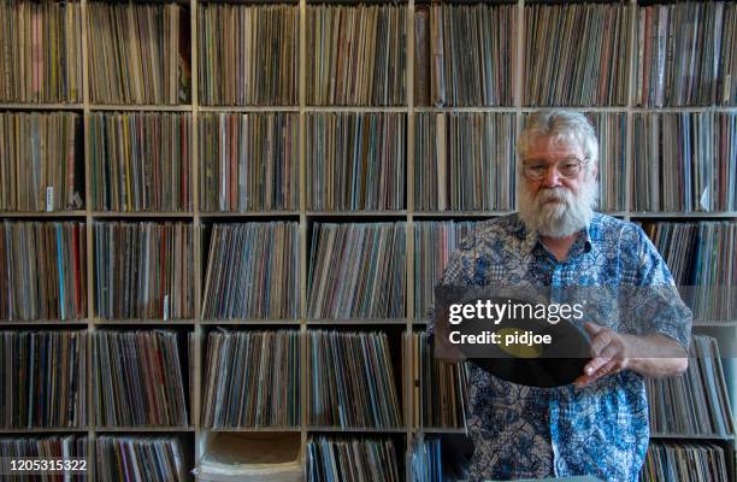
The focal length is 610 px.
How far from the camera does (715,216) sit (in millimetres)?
2004

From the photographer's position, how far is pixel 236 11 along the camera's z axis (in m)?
2.03

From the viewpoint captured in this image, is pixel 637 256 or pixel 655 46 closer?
pixel 637 256

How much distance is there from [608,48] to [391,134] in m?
0.76

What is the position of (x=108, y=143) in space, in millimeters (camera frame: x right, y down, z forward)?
(-867, -324, 2033)

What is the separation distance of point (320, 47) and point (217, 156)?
1.64 feet

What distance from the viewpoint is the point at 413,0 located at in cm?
201

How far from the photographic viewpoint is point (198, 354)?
2.06 metres

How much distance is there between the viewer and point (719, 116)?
199cm

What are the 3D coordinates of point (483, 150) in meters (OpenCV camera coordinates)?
(0.38, -0.30, 2.03)

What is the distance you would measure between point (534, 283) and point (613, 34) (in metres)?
1.15

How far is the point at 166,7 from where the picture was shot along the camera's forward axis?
6.70 feet

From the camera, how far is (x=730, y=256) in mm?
1983

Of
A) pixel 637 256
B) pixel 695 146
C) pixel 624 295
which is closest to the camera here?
pixel 624 295

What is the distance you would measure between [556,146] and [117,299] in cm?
150

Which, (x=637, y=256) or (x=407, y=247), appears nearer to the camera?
(x=637, y=256)

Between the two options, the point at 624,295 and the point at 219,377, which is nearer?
the point at 624,295

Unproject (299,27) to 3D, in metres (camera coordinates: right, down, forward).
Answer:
(-0.23, -0.71, 2.02)

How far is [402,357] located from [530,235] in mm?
784

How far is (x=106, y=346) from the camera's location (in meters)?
2.06

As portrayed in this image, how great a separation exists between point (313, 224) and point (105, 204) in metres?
0.70

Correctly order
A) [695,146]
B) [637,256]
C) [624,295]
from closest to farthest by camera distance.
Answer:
1. [624,295]
2. [637,256]
3. [695,146]

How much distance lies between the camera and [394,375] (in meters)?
2.06
